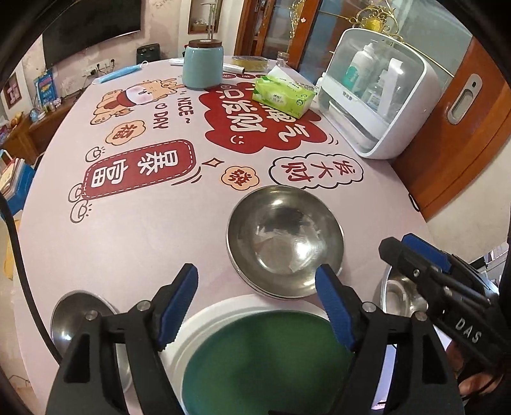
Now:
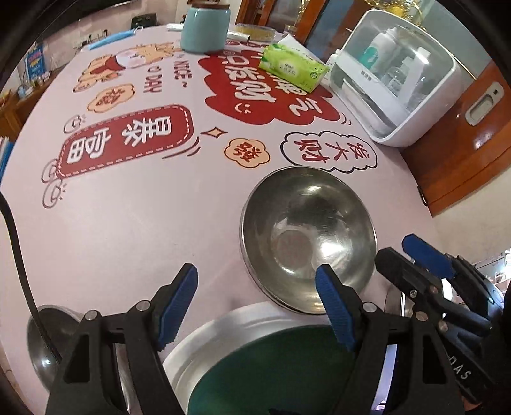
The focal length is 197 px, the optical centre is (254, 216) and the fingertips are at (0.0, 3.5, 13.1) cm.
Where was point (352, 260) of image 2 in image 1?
[320, 259]
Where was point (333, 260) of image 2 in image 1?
[305, 259]
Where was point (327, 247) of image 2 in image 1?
[302, 249]
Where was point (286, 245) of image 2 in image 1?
[269, 249]
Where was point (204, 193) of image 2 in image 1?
[204, 211]
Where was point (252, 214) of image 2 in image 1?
[234, 225]
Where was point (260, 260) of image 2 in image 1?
[244, 261]
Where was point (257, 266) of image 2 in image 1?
[242, 266]
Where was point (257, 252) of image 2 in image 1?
[242, 255]
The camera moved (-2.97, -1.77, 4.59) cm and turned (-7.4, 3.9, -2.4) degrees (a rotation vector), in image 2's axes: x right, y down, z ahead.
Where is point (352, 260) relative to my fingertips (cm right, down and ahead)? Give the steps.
Match in image 1: (320, 259)
Lens distortion: too large to triangulate
Depth by eye ≈ 15.5 cm
Right of the camera ≈ 8.7 cm
Down from the camera ≈ 3.9 cm
From the fingertips = (right, down, depth) - fingertips = (8.7, 3.9, 15.5) - (0.0, 3.5, 13.1) = (8.7, 0.4, 2.4) cm
Between the fingers? no
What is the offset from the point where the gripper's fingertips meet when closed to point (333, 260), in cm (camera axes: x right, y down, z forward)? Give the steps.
Match in image 1: (305, 259)
Lens distortion: too large to triangulate
Depth by eye ≈ 16.2 cm
Right of the camera ≈ 7.0 cm
Down from the camera ≈ 3.9 cm
From the fingertips = (right, down, depth) - fingertips = (7.0, 3.9, 16.2) - (0.0, 3.5, 13.1) = (7.0, 0.4, 3.1) cm
Between the fingers? no
